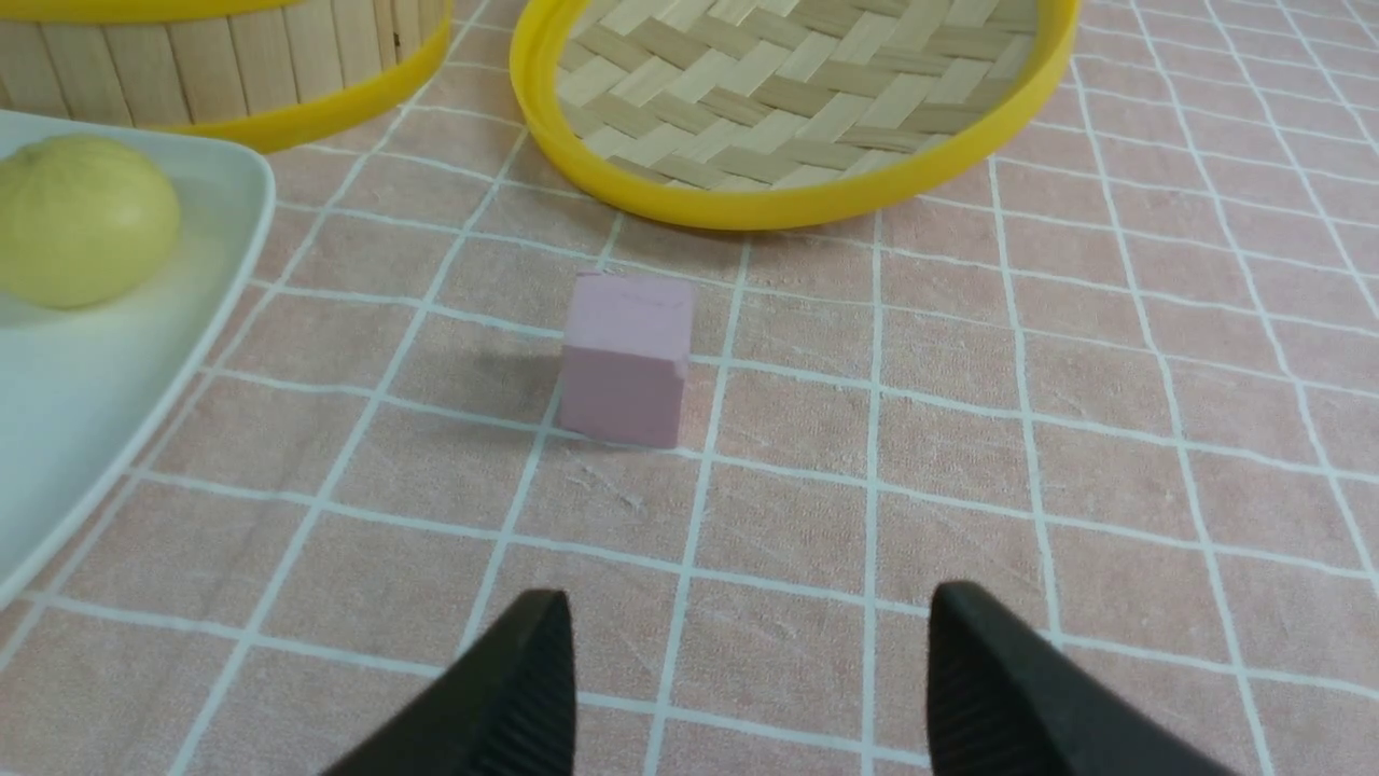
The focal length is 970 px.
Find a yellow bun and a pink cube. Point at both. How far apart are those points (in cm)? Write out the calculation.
Yellow bun: pixel (84, 219), depth: about 26.9 cm
Pink cube: pixel (629, 357), depth: about 26.0 cm
Difference across the image: about 15.5 cm
Depth difference = 26.9 - 26.0 = 0.9 cm
Distance = sqrt(difference across the image^2 + depth difference^2) = sqrt(15.5^2 + 0.9^2) = 15.5 cm
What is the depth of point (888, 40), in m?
0.400
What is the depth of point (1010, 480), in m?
0.288
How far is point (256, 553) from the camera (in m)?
0.244
